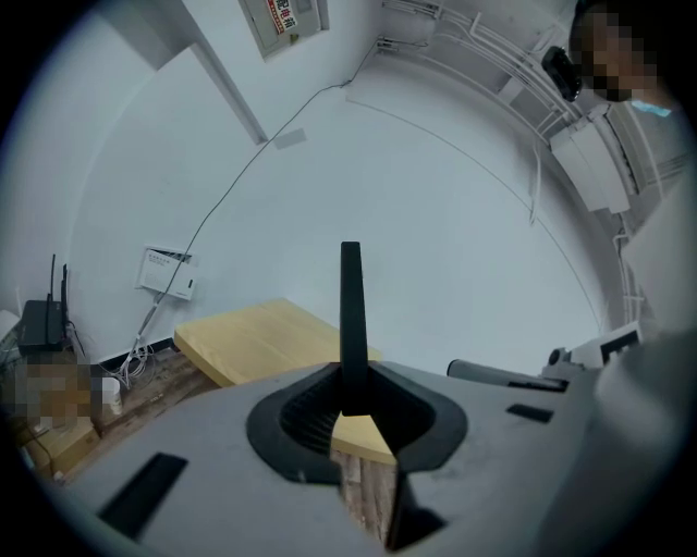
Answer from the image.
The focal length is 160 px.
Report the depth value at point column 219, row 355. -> About 259mm.
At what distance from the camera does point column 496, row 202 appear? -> 813mm.
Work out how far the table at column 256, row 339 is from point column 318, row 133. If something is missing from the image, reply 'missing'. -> 1140mm or so.
